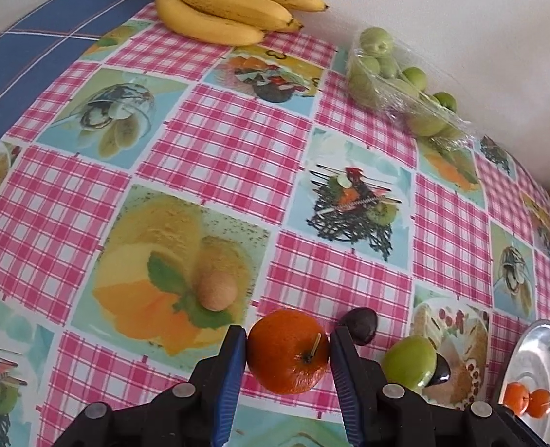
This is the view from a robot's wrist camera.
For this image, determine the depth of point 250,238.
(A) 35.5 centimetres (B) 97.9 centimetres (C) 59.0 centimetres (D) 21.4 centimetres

D

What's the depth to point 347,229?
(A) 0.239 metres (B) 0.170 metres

A

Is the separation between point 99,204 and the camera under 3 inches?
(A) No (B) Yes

A

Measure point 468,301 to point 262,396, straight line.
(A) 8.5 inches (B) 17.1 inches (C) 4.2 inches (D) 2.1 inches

A

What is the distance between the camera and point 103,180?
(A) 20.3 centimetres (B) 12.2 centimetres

A

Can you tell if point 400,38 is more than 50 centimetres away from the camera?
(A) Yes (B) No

B

